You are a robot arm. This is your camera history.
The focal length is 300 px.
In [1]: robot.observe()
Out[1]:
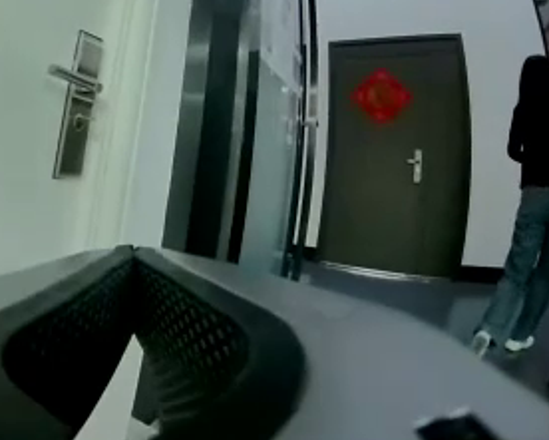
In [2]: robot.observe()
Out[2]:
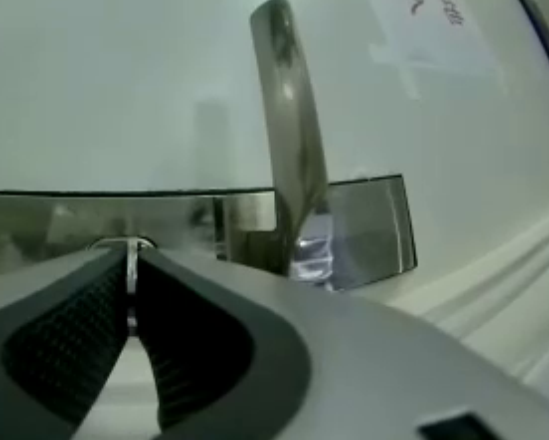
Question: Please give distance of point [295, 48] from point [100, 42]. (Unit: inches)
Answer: The Euclidean distance from point [295, 48] to point [100, 42] measures 5.0 inches.

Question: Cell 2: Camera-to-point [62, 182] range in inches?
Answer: Point [62, 182] has a depth from the camera of 5.4 inches.

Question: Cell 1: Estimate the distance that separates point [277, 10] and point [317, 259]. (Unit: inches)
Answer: A string stretched from point [277, 10] to point [317, 259] would measure 88.5 inches.

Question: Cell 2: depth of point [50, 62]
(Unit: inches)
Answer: Point [50, 62] sits 5.1 inches from the camera.

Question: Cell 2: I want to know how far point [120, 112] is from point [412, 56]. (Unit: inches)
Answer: Between point [120, 112] and point [412, 56], the distance is 11.1 inches.

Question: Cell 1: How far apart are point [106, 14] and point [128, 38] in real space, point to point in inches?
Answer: The vector from point [106, 14] to point [128, 38] has a length of 3.0 inches.

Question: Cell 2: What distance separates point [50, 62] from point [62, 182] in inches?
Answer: The estimated distance from point [62, 182] to point [50, 62] is 3.2 inches.

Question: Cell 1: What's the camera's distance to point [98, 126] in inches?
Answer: The z-distance from the camera to point [98, 126] is 20.4 inches.

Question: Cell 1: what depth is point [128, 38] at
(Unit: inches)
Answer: Along the camera's viewing axis, point [128, 38] is 20.2 inches out.

